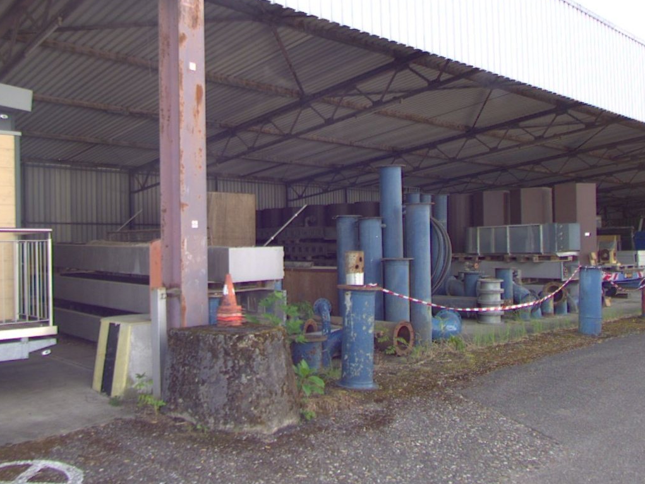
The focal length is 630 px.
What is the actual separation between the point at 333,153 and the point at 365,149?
3.69ft

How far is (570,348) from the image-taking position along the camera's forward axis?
9119 millimetres

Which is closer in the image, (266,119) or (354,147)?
(266,119)

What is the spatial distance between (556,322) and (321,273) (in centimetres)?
416

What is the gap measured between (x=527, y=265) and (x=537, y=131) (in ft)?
32.7

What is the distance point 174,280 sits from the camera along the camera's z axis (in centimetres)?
596

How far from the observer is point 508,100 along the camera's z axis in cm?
1853

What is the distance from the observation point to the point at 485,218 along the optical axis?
16648mm

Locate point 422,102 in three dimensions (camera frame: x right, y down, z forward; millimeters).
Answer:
(2678, -3666, 17681)

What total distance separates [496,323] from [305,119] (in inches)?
343

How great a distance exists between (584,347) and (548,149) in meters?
19.2

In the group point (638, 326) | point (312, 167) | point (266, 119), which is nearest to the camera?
point (638, 326)

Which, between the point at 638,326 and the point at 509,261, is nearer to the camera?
the point at 638,326

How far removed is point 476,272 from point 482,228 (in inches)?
111

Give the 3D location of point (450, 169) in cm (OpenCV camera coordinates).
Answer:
(556, -312, 2914)

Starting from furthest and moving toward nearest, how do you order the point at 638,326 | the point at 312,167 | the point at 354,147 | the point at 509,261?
the point at 312,167
the point at 354,147
the point at 509,261
the point at 638,326

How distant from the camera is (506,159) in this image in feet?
92.6

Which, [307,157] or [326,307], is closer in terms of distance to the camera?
[326,307]

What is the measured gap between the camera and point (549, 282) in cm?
1296

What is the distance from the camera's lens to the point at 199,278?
645 centimetres

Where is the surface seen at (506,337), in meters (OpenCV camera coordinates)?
(2.66, 1.35, 9.83)

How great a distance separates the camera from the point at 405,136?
2150 centimetres

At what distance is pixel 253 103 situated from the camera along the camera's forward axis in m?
15.9
